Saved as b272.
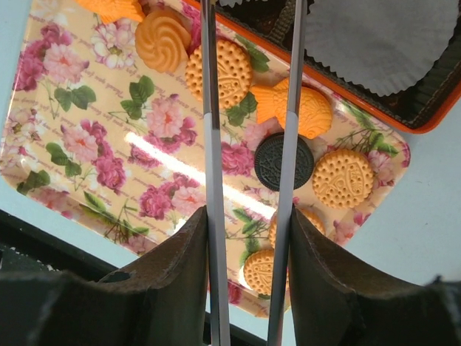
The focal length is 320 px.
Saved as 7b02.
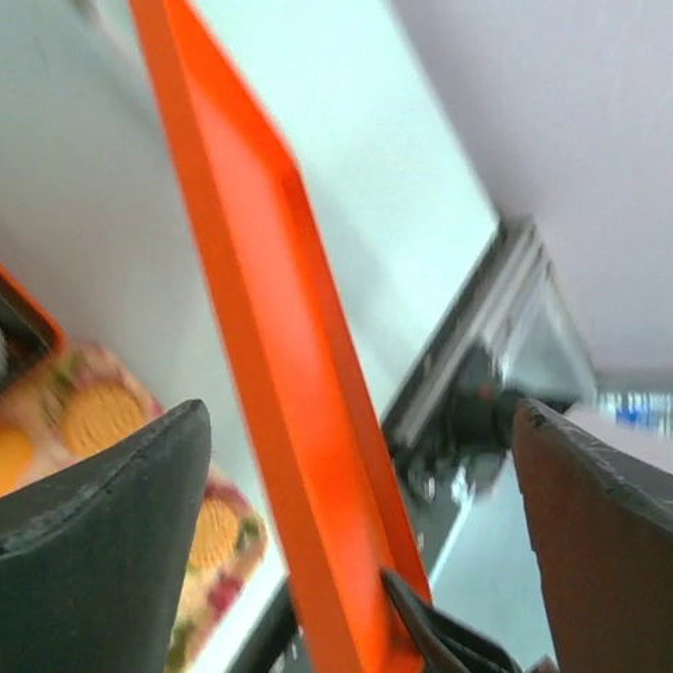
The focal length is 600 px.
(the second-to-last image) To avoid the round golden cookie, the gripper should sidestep left.
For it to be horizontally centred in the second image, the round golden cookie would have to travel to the right.
